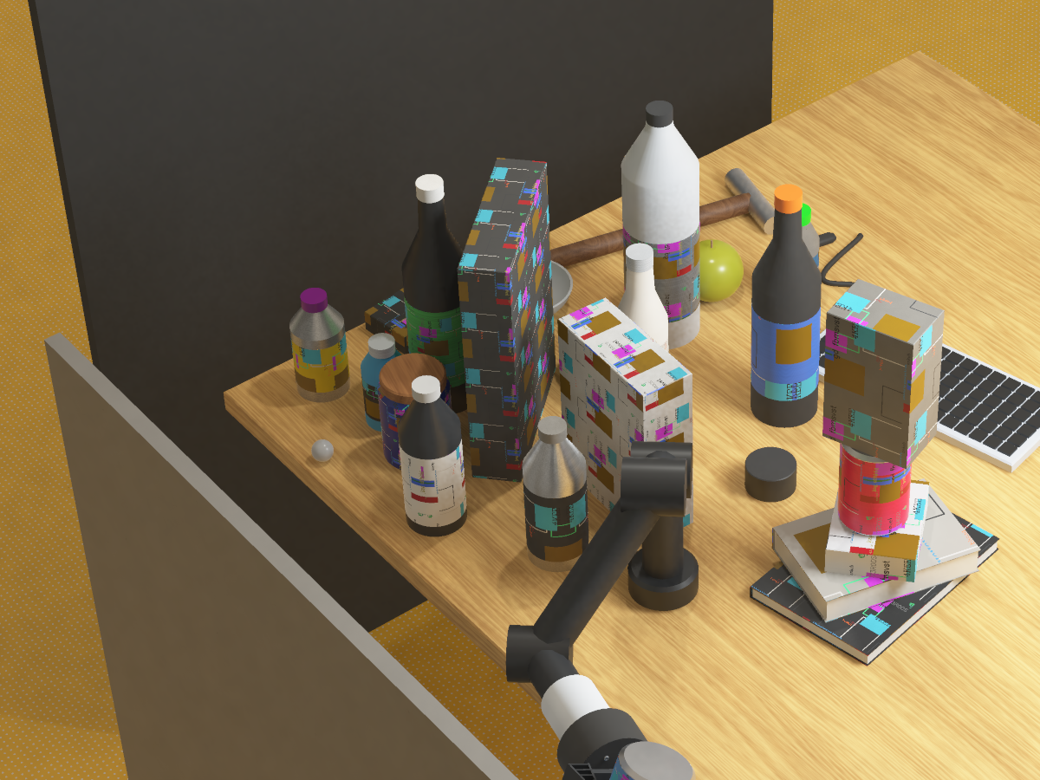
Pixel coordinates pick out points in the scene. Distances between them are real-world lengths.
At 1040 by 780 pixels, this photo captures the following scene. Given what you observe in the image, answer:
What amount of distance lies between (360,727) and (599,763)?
28.5 cm

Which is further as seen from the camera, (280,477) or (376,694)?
(280,477)

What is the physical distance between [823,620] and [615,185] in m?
1.197

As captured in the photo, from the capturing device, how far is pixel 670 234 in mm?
3306

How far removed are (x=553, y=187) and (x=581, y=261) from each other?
1.660 feet

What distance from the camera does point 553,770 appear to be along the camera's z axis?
4.054m

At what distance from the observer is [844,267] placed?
3.518 m

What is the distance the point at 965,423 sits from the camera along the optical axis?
3.268 meters

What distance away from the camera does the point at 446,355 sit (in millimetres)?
3286

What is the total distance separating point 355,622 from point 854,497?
54.3 centimetres

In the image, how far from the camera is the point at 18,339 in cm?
482.8

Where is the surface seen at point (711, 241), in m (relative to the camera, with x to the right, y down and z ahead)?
(0.225, -0.174, 3.438)

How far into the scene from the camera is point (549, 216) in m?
4.052

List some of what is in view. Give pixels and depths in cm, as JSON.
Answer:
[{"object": "box", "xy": [507, 318], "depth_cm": 309.9}]

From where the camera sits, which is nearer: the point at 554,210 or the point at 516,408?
the point at 516,408

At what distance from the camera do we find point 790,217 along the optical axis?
3.139 metres

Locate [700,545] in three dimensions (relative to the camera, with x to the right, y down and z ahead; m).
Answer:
(0.195, 0.168, 3.161)

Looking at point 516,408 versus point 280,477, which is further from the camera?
point 280,477
